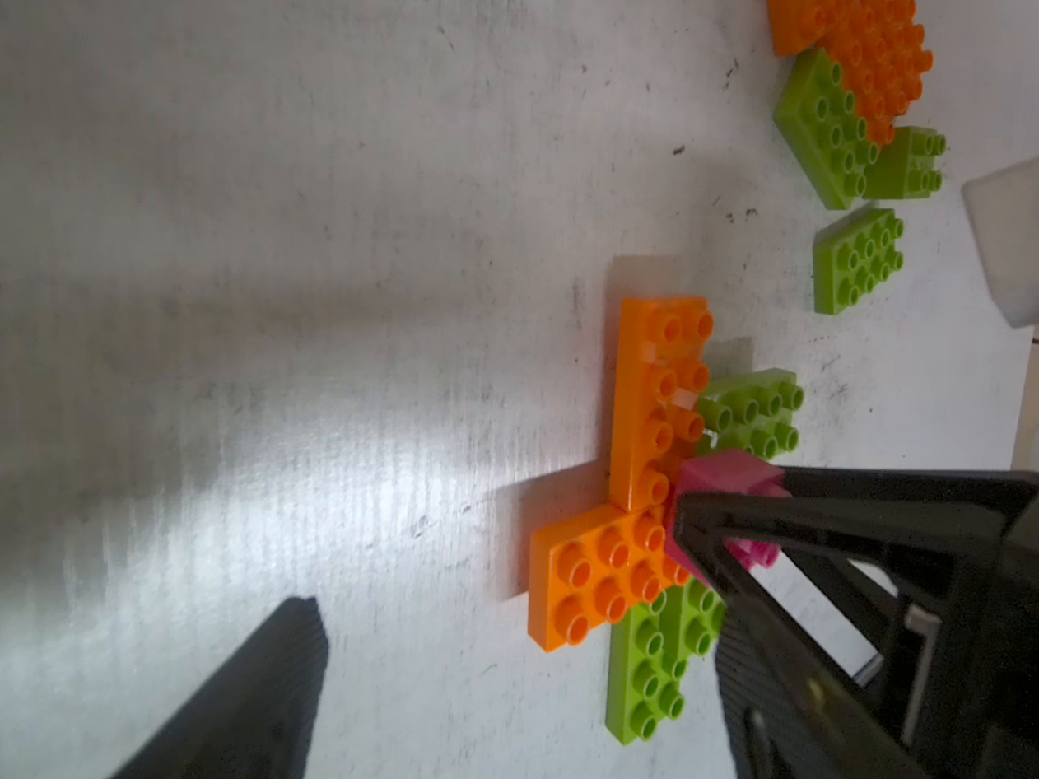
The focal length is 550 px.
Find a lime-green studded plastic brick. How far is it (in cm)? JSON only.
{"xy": [818, 122], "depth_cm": 21.4}
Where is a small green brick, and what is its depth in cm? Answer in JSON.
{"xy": [643, 674], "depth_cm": 20.0}
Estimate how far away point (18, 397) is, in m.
0.10
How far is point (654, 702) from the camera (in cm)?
20.8
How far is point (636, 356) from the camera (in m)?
0.17
